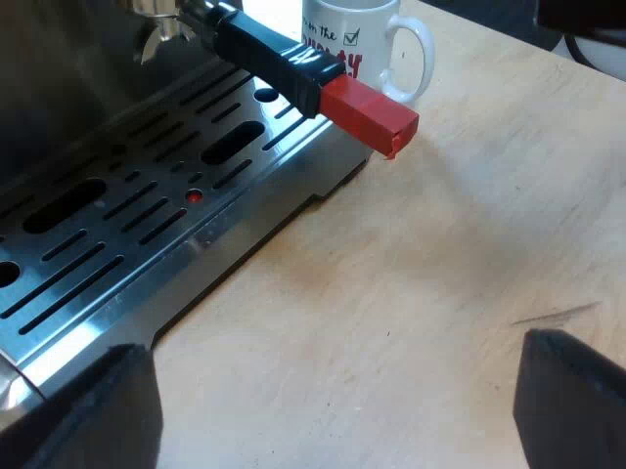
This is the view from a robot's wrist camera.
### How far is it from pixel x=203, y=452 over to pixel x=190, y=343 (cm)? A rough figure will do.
7 cm

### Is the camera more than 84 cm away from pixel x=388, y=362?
no

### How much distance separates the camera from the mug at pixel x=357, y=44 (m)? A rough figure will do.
0.48 m

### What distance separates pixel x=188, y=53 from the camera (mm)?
443 mm

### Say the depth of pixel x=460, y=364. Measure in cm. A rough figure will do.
37 cm

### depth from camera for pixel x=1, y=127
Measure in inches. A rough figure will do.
14 in

